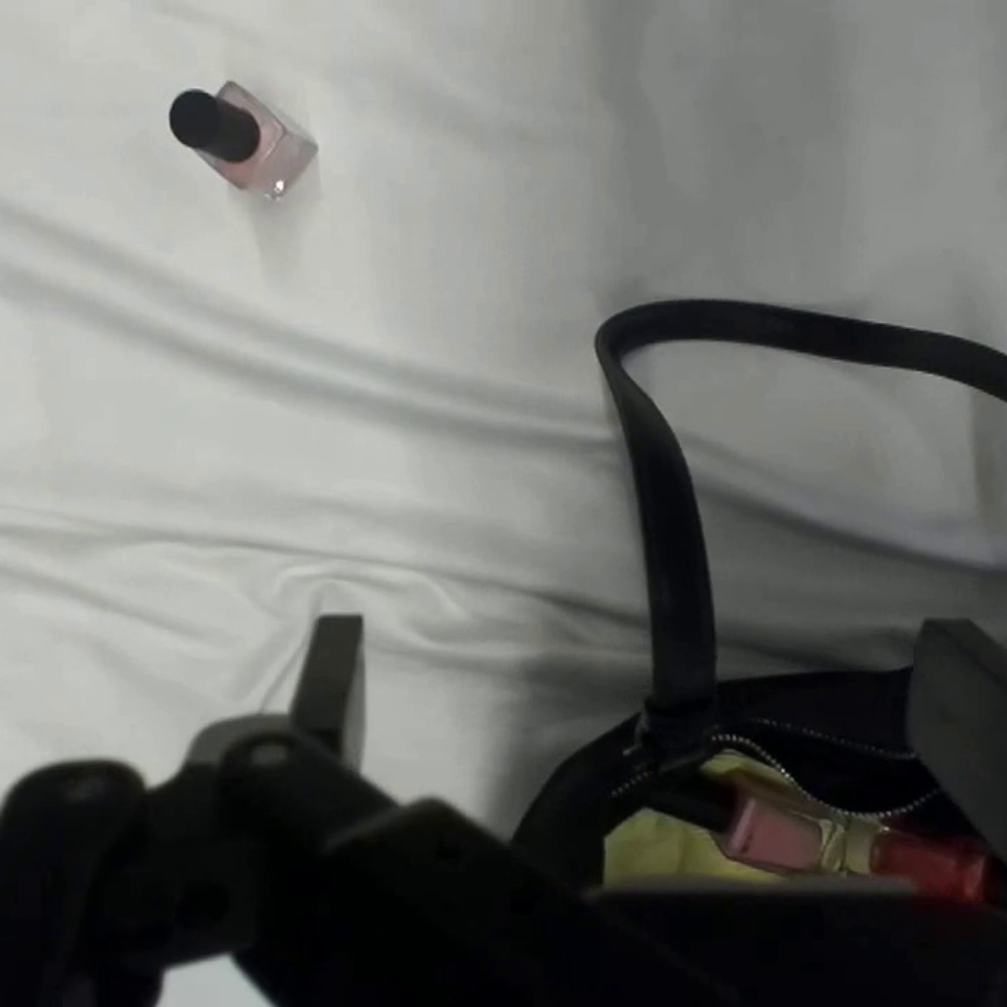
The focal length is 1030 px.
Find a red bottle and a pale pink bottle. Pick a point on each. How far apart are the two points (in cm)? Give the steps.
Red bottle: at (932, 866), depth: about 33.9 cm
Pale pink bottle: at (267, 148), depth: about 34.9 cm
Gap across the image: about 32.7 cm
Depth gap = 34.9 - 33.9 = 1.0 cm
Straight-line distance = sqrt(gap across the image^2 + depth gap^2) = sqrt(32.7^2 + 1.0^2) = 32.7 cm
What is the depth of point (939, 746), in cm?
15.2
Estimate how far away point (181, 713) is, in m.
0.44
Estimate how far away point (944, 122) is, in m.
0.36
